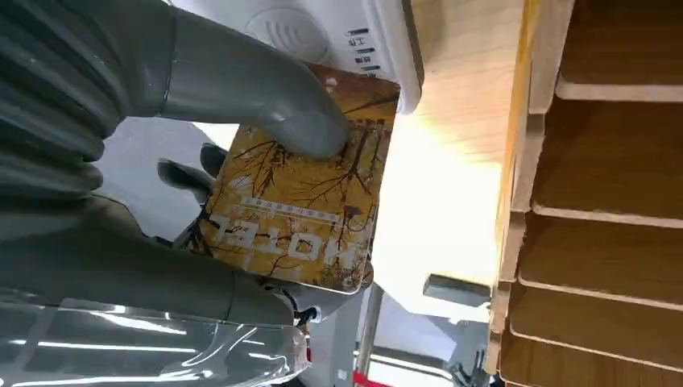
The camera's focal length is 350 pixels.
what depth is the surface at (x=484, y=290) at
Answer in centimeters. The camera is 39.1 cm from the surface at (x=484, y=290).
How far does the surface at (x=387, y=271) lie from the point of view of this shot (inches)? It's roughly 17.8 in from the lens.
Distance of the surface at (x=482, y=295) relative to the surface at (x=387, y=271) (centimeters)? Around 11.8 cm.
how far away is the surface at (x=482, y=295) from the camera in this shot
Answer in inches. Estimated at 15.4 in.
